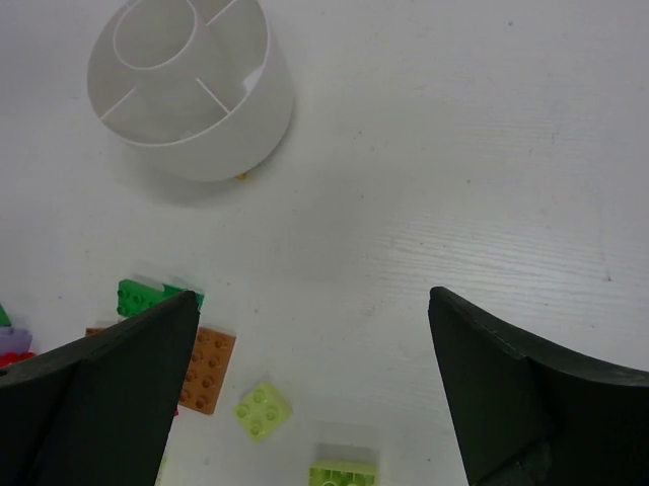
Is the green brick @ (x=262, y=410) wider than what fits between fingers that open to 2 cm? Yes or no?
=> Yes.
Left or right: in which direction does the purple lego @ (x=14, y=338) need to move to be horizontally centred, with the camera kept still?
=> Right.
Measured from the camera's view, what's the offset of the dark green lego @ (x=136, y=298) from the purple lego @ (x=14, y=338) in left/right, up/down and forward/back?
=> Right: 11.8 cm, up: 3.9 cm and back: 1.8 cm.
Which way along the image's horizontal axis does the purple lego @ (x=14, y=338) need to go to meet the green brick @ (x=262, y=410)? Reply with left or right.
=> Right.
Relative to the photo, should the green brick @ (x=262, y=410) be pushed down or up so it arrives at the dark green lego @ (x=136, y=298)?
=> Up.
